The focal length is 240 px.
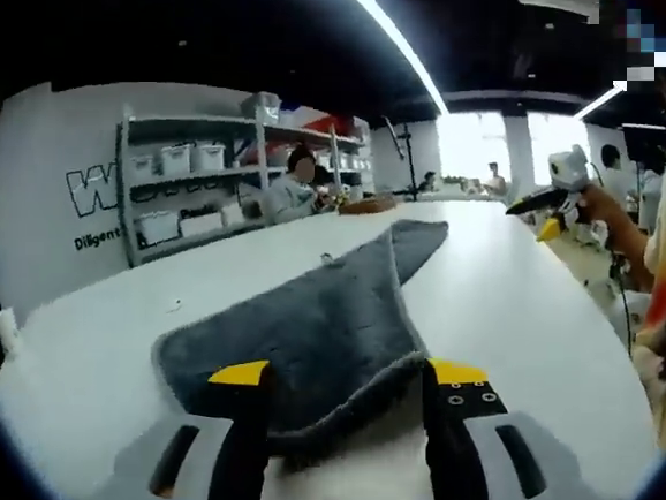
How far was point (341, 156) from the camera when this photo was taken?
390.2 centimetres

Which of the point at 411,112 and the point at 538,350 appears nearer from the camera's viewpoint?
the point at 538,350

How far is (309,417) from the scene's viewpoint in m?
0.128

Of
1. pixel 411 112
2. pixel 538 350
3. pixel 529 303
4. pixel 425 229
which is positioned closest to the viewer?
pixel 538 350

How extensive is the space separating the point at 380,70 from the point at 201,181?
307.0 cm

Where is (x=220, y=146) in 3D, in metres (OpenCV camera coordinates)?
(-1.094, -0.996, 2.037)

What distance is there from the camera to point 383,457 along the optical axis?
0.316 ft

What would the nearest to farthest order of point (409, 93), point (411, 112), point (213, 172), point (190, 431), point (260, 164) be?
1. point (190, 431)
2. point (213, 172)
3. point (260, 164)
4. point (409, 93)
5. point (411, 112)

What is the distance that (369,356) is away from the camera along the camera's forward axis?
0.179 meters

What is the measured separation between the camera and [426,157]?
217.87 inches

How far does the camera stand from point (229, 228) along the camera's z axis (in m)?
2.372

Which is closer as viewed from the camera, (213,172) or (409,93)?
(213,172)

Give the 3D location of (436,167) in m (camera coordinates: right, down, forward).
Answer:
(2.533, -2.065, 5.442)

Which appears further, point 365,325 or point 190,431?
point 365,325

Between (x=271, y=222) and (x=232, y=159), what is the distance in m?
1.639

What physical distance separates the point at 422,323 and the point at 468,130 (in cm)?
617.5

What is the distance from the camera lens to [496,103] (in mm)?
3940

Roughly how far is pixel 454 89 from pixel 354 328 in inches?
221.07

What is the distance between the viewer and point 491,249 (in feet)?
1.432

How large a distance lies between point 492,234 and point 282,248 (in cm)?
58.1

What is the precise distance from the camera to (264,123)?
248.8 cm

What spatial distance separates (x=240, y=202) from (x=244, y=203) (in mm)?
68

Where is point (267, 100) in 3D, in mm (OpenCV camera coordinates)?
(-814, -1818, 2510)
